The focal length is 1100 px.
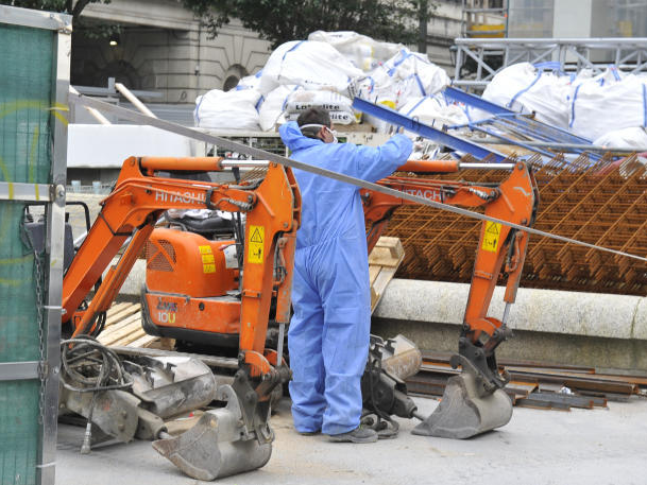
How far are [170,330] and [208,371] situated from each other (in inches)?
30.4

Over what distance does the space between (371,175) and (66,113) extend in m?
3.07

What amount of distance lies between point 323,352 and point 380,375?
562mm

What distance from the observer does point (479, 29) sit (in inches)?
1388

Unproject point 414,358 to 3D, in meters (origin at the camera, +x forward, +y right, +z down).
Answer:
(7.97, 0.66, 0.84)

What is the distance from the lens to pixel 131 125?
50.0 feet

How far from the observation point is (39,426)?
378cm

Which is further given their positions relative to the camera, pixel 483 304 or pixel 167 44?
pixel 167 44

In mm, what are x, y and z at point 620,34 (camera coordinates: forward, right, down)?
(25659, 6932, -4853)

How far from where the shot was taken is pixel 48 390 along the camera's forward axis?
3.77 m

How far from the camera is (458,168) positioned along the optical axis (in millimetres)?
7165

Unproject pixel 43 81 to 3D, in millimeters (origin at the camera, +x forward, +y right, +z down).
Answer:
(3732, -955, -550)

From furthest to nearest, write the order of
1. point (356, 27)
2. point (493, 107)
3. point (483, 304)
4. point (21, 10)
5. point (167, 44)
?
point (167, 44) > point (356, 27) > point (493, 107) > point (483, 304) > point (21, 10)

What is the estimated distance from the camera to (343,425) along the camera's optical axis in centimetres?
675

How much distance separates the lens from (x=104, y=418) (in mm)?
6313

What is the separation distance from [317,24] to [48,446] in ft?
90.8

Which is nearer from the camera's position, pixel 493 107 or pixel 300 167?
pixel 300 167

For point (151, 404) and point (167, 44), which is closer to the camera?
point (151, 404)

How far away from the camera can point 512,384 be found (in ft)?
27.0

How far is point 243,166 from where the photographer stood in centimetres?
636

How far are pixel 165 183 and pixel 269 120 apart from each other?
11399mm

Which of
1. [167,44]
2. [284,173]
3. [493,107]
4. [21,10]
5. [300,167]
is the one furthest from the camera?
[167,44]

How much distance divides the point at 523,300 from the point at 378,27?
24.1m
